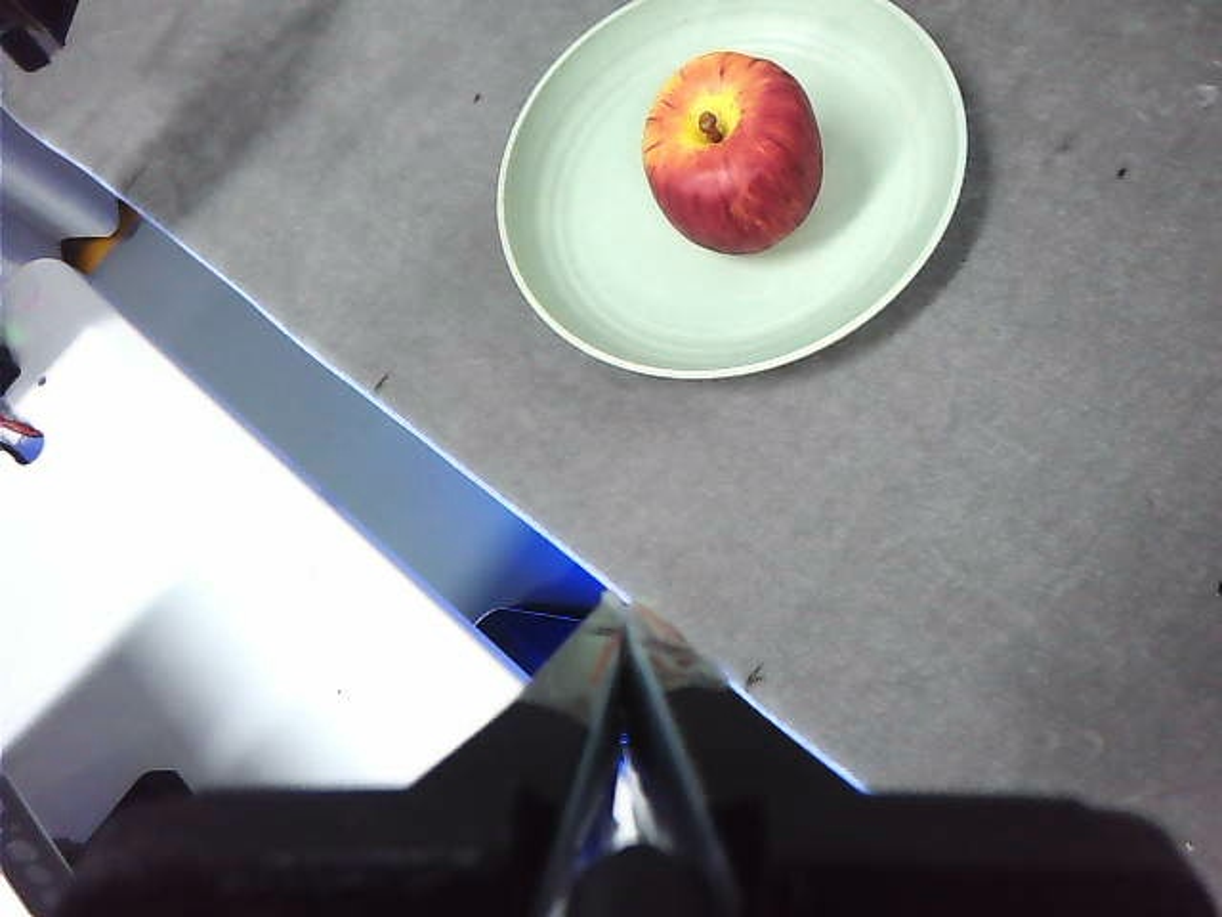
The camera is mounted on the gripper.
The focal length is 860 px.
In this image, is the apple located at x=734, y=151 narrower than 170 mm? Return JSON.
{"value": true}

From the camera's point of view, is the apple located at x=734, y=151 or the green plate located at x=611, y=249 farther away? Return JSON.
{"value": "green plate"}

